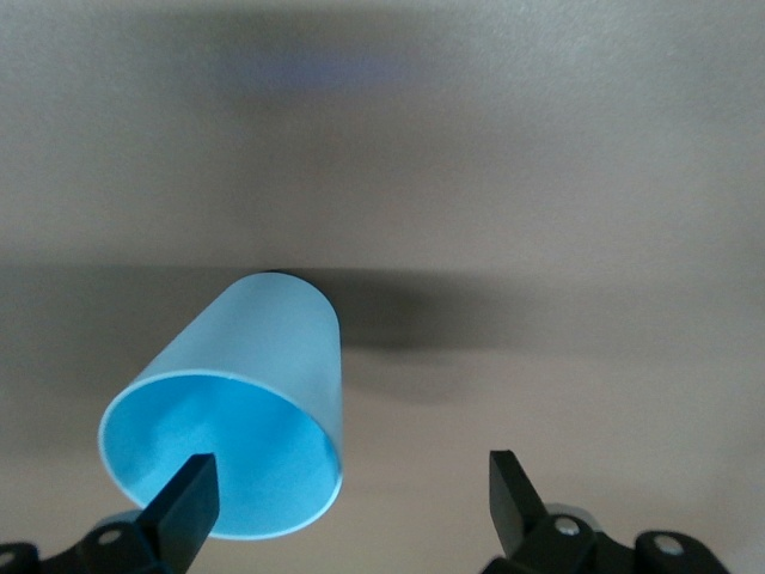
[request] Tell me if the tool tip is pointed at the light-blue cup at (248, 413) with no more than 2 cm of miss. (yes/no)
[reply] no
[request] How far forward, along the gripper's axis, is the light-blue cup at (248, 413) from the tips of the jaws in cm?
[reply] around 4.5 cm
